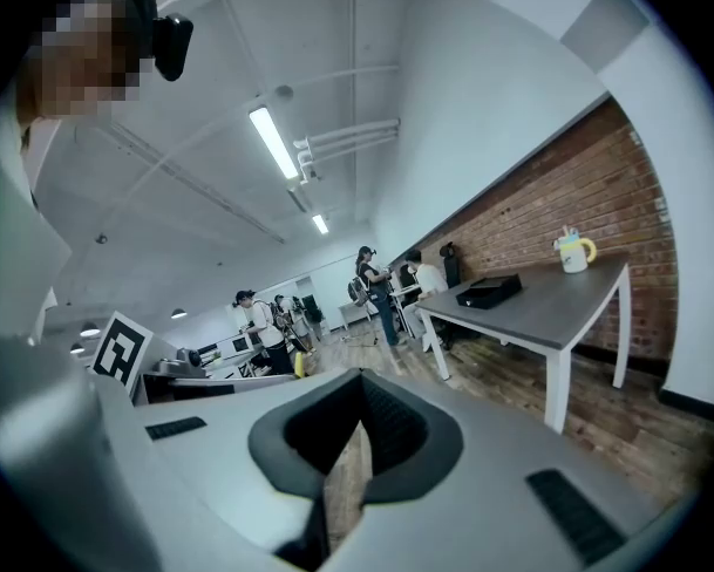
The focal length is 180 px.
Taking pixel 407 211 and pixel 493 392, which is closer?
pixel 493 392

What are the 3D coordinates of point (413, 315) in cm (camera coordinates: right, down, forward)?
(73.0, 39.1, 222.7)

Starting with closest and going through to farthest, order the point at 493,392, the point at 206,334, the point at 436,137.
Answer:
the point at 493,392 → the point at 436,137 → the point at 206,334

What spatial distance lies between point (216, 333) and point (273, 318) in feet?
11.480

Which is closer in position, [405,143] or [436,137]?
[436,137]

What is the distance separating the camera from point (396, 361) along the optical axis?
2.090m

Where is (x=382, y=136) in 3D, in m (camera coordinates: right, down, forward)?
(0.323, -1.925, 1.860)

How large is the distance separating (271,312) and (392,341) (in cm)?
179.1

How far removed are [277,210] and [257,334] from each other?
9.050 ft

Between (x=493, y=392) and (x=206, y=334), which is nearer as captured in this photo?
(x=493, y=392)

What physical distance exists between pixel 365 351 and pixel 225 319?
394.2 cm

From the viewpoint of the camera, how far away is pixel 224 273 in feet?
14.837

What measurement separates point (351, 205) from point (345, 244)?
131.4 cm

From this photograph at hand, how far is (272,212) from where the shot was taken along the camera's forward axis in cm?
363.1

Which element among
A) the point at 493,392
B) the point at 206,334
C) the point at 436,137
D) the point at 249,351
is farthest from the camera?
the point at 206,334

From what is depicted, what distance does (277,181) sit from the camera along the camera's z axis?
2.725 meters

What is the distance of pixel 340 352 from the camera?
3317 mm

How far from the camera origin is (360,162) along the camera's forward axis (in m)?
2.715

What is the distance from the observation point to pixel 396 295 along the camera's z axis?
109.69 inches

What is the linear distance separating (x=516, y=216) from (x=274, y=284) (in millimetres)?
5579

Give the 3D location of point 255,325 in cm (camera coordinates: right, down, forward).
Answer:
(-130.7, 50.6, 207.8)

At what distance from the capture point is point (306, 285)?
17.597 ft

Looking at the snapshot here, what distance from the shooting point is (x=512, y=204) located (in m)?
0.996
